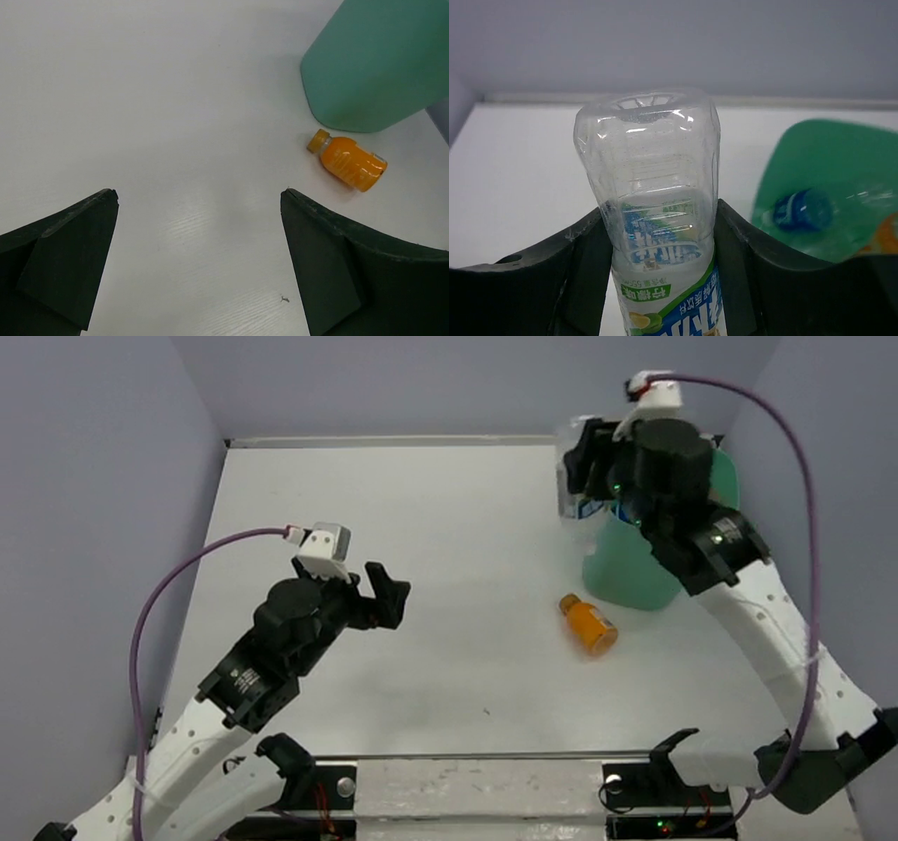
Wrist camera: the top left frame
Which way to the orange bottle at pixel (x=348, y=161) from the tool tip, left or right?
Right for the orange bottle at pixel (x=348, y=161).

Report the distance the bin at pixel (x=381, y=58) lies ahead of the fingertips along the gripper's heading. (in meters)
Around 0.281 m to go.

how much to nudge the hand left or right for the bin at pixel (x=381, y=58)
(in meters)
My estimate is 0.244 m right.

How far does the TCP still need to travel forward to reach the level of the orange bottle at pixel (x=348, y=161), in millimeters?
Roughly 203 mm ahead of the tips.

